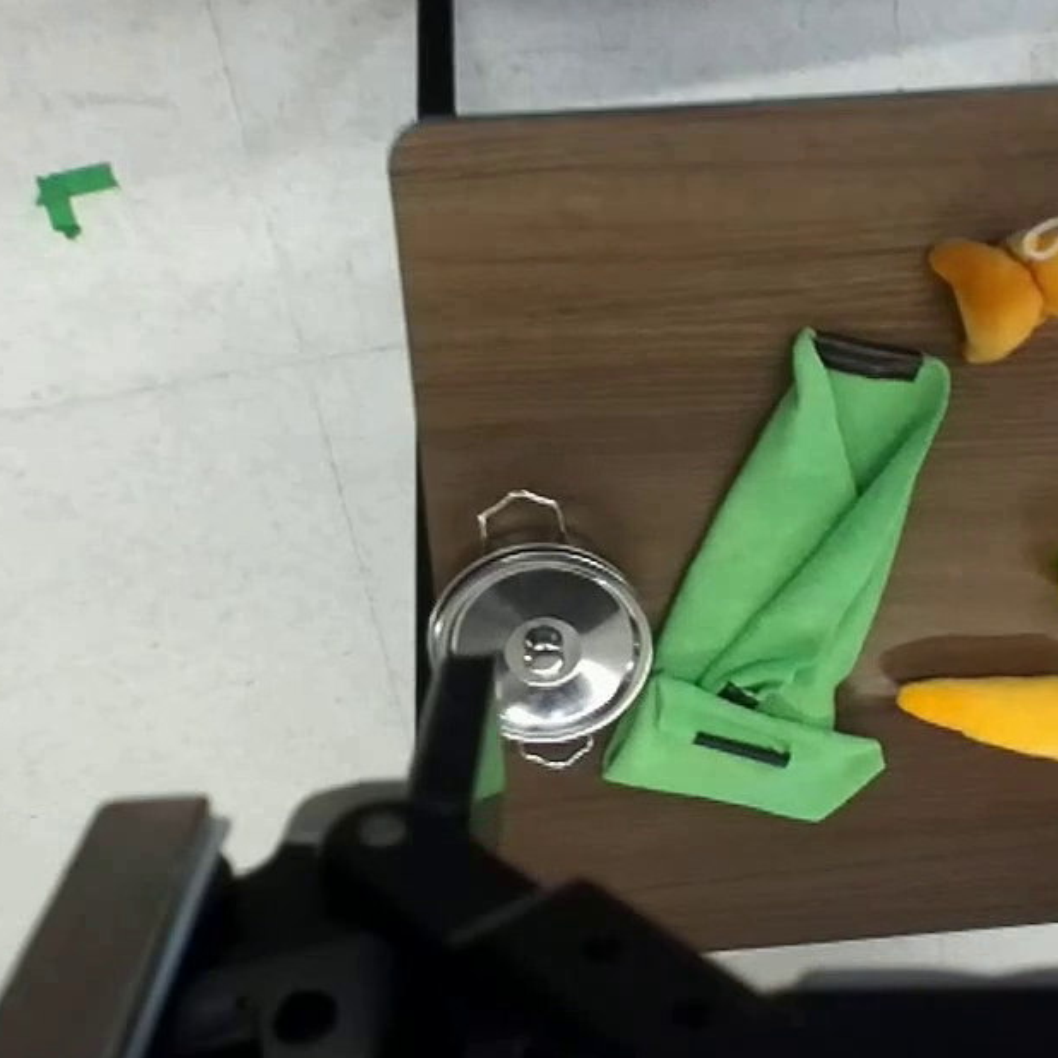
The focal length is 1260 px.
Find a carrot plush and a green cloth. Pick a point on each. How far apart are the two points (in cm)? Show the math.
Carrot plush: at (1017, 718), depth ≈ 63.1 cm
Green cloth: at (798, 577), depth ≈ 59.6 cm
Offset across the image ≈ 13.5 cm
Depth offset = 63.1 − 59.6 = 3.5 cm
Distance = √(offset across the image² + depth offset²) = √(13.5² + 3.5²) = 13.9 cm
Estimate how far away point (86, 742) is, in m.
1.483
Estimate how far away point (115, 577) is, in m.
1.393
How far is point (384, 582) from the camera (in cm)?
142.2
